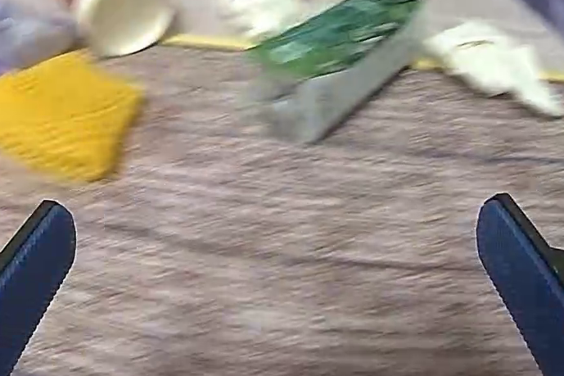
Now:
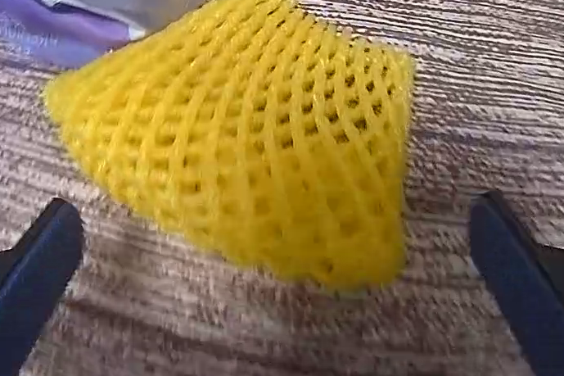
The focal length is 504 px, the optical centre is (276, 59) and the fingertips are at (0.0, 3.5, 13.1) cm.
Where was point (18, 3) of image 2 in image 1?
out of view
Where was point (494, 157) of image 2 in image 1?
[179, 137]
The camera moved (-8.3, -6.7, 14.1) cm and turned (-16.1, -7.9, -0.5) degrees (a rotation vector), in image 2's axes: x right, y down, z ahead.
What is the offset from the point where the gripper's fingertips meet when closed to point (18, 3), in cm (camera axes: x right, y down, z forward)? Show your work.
Same point in image 1: out of view, so can't triangulate
Depth by eye ≈ 15.6 cm
Right of the camera ≈ -8.9 cm
Down from the camera ≈ -1.9 cm
Offset = (right, down, depth) − fingertips = (-8.9, -1.9, 15.6) − (0.0, 3.5, 13.1) = (-8.9, -5.4, 2.5) cm
Between the fingers? no
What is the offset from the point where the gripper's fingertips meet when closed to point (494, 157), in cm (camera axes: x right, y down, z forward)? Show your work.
Same point in image 1: (179, 137)
Lens distortion: too large to triangulate
Depth by eye ≈ 14.3 cm
Right of the camera ≈ 6.7 cm
Down from the camera ≈ 3.0 cm
Offset = (right, down, depth) − fingertips = (6.7, 3.0, 14.3) − (0.0, 3.5, 13.1) = (6.7, -0.5, 1.2) cm
Between the fingers? no
